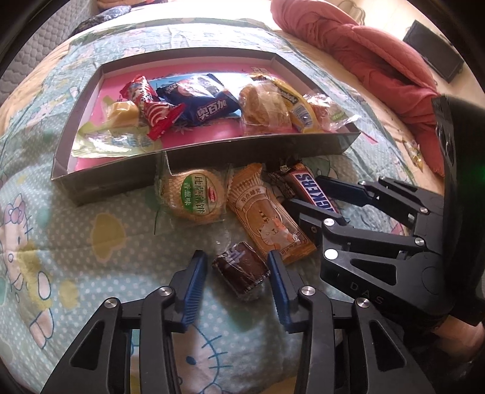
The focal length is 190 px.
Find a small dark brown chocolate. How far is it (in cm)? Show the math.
Position in the image: (239, 265)
Opposite edges: (229, 284), (260, 258)
Apparent size = sqrt((260 - 229)^2 + (284 - 258)^2) = 40 px
Real size: about 2.4 cm
Depth = focal length * real size / apparent size = 190 * 2.4 / 40 = 11.4 cm
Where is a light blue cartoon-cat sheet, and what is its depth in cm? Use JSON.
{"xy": [229, 348], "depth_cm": 9.2}
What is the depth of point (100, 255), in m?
0.099
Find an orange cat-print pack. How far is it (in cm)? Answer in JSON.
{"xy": [270, 226], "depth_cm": 12.0}
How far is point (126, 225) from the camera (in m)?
0.113
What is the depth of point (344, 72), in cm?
44.0
